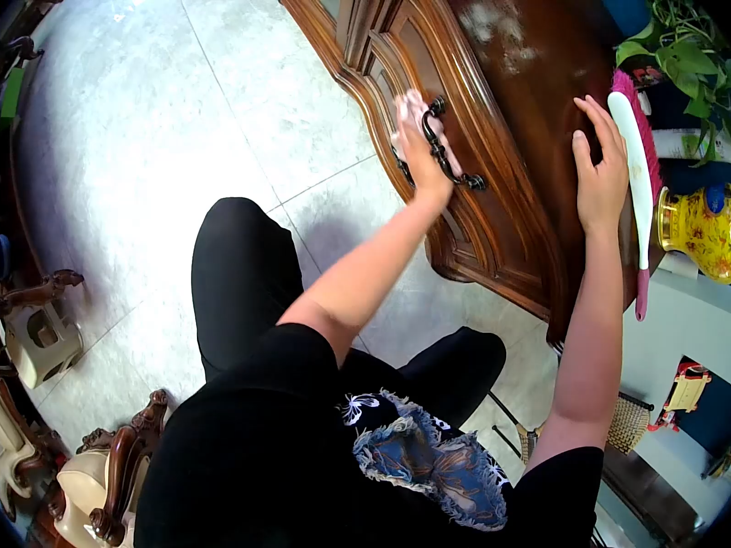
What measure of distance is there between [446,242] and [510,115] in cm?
45.0

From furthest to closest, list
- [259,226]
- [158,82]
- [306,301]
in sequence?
[158,82], [259,226], [306,301]

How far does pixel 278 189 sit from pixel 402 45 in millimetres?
468

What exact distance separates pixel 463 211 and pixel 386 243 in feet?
0.630

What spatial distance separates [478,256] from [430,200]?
195 mm

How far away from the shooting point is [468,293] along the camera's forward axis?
2.749 feet

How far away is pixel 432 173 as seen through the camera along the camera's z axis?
0.366 m

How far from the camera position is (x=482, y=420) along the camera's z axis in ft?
3.310

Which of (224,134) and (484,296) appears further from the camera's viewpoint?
(484,296)

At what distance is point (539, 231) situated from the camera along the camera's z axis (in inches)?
10.26

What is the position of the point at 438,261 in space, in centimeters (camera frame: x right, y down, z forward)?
(18.4, -3.1, 68.9)

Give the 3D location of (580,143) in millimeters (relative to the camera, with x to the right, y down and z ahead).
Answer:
(230, -138, 209)

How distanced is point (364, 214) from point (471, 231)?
31.9 centimetres

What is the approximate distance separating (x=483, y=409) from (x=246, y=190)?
3.830 ft

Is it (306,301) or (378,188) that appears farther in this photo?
(378,188)

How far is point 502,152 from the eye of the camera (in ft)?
0.750

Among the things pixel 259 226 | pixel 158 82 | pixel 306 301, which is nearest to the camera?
pixel 306 301

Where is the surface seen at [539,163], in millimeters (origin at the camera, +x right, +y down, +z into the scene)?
(173, -110, 225)

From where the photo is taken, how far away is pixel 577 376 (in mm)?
244

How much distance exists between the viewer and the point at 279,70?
0.578 metres

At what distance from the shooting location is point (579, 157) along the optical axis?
0.695 feet

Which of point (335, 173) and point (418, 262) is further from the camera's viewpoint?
point (418, 262)

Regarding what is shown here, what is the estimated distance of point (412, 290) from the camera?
78.8cm
